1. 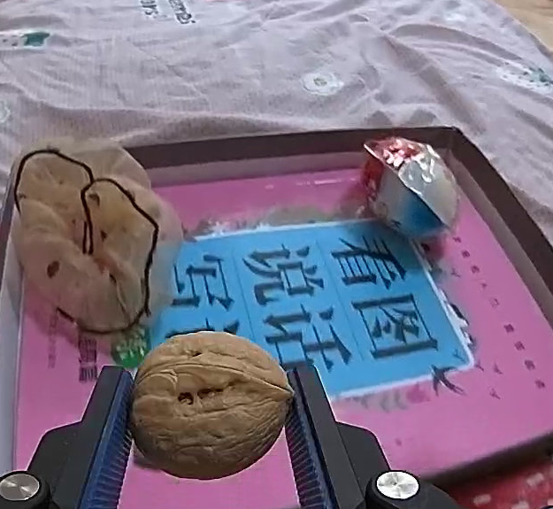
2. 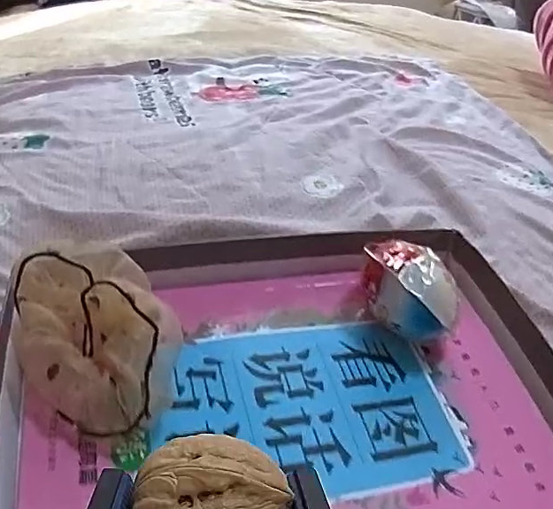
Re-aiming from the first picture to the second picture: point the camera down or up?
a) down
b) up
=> b
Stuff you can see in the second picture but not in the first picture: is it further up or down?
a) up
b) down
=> a
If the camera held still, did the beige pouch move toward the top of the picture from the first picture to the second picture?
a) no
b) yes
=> a
